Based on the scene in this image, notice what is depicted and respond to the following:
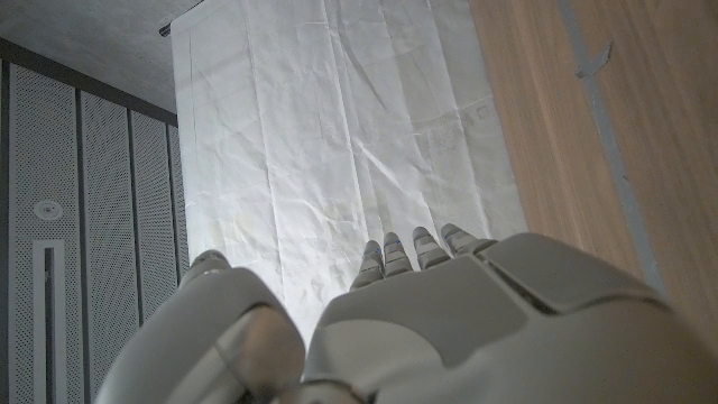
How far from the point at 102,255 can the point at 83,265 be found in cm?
6.7

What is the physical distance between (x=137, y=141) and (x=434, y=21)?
4.967ft

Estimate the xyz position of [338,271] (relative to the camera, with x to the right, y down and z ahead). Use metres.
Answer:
(-0.036, 0.133, 0.579)

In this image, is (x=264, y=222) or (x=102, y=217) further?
(x=102, y=217)

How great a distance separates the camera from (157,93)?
136.1 cm

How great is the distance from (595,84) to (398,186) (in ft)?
1.144

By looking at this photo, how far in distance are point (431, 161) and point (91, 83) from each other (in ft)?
5.246

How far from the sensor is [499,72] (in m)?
0.464

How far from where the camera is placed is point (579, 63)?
25.9cm

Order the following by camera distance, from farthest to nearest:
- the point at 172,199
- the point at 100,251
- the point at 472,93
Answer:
the point at 172,199 → the point at 100,251 → the point at 472,93

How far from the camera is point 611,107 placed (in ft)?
0.758

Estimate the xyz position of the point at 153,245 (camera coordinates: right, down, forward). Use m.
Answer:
(-1.016, 0.170, 1.266)

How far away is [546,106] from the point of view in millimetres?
335

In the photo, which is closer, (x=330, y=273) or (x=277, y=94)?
(x=330, y=273)

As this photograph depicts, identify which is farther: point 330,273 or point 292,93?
point 292,93

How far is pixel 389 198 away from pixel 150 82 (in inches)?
56.75

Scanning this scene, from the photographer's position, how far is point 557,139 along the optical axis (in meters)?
0.327

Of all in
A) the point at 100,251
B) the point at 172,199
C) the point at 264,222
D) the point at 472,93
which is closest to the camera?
the point at 472,93

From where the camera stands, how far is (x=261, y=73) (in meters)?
0.708

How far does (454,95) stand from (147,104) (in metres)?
1.662

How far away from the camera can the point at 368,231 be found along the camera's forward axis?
0.568 metres

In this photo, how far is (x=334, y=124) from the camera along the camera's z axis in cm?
62.2

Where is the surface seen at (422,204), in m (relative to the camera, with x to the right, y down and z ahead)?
(0.149, -0.008, 0.540)
